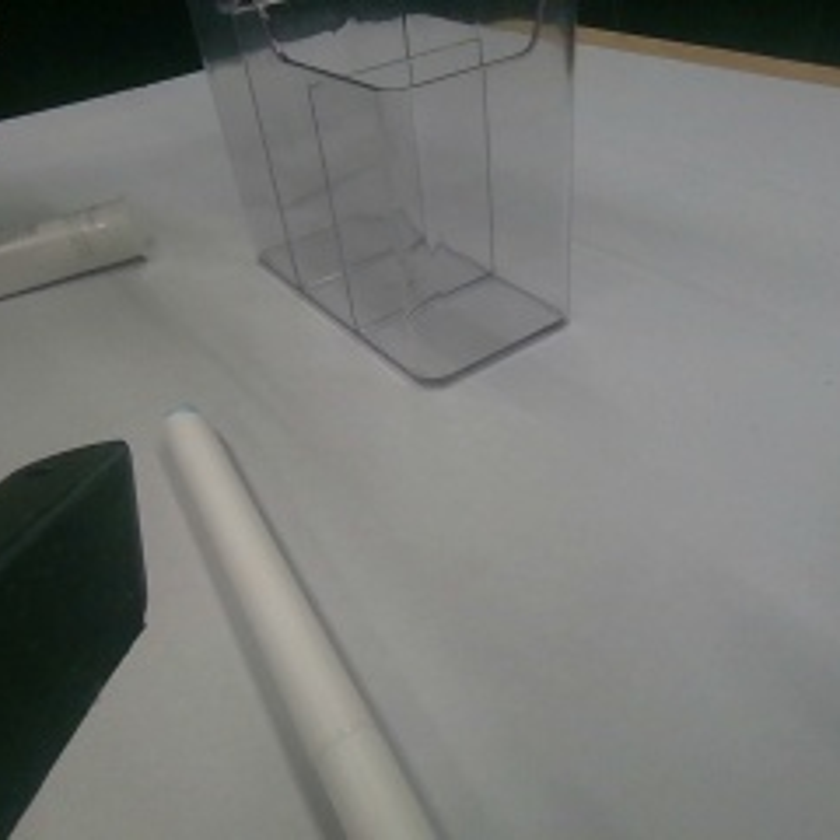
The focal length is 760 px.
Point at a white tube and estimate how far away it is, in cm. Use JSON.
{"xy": [341, 740], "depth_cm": 13.6}
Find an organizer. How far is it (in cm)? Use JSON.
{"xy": [393, 99], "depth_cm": 17.5}
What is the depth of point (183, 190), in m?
0.385
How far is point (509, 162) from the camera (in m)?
0.202
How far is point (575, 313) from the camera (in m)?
0.254
